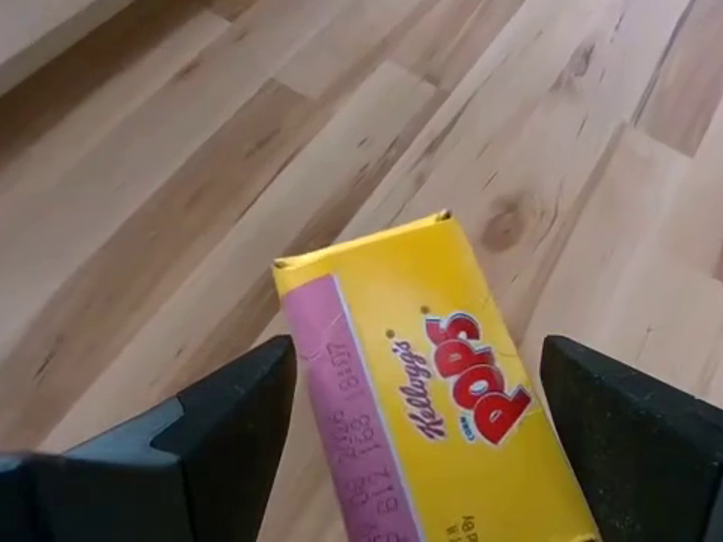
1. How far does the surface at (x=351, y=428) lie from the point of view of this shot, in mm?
89 millimeters
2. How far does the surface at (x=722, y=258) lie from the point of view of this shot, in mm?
239 millimeters
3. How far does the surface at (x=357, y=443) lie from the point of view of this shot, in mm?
88 millimeters
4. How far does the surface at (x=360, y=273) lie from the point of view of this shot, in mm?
98 millimeters
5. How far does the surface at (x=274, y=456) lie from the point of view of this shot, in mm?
93 millimeters
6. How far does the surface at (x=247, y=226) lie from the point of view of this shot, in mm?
240 millimeters
